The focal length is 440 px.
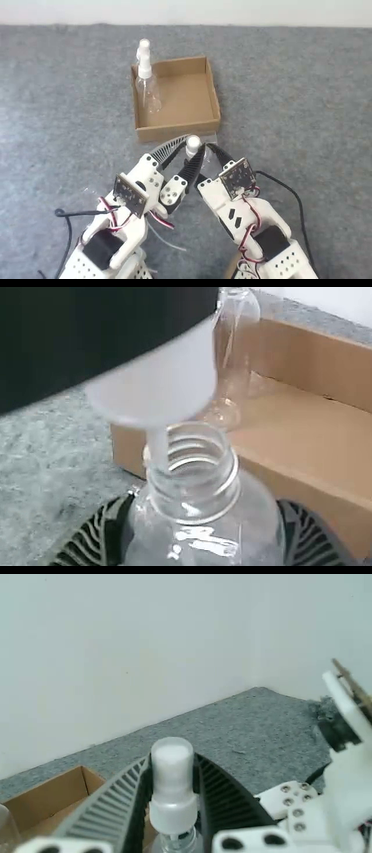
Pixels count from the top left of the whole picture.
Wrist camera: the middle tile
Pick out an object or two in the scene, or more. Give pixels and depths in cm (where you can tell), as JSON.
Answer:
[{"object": "cardboard box", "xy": [330, 435], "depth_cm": 31.3}, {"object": "clear bottle", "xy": [203, 554]}]

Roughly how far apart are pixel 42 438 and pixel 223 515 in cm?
21.8

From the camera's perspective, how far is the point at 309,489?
20.6 centimetres

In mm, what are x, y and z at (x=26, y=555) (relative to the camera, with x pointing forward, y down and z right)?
(235, 65, -80)

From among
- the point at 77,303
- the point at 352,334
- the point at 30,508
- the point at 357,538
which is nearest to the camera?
the point at 77,303

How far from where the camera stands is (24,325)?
50mm

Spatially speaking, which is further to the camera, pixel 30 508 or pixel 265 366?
pixel 265 366

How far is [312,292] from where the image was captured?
18.70 inches

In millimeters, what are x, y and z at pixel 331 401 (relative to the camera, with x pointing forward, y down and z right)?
(344, -20, 115)

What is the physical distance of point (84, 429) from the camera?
1.016 feet

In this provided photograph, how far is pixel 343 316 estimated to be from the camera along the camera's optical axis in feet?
1.52

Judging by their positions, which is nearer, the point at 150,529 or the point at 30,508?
the point at 150,529

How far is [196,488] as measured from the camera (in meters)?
0.11

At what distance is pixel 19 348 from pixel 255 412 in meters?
0.29

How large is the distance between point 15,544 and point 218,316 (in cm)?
16.9

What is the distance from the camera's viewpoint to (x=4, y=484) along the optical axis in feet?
0.89

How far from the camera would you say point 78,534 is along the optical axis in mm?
111

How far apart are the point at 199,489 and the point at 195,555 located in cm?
1.7
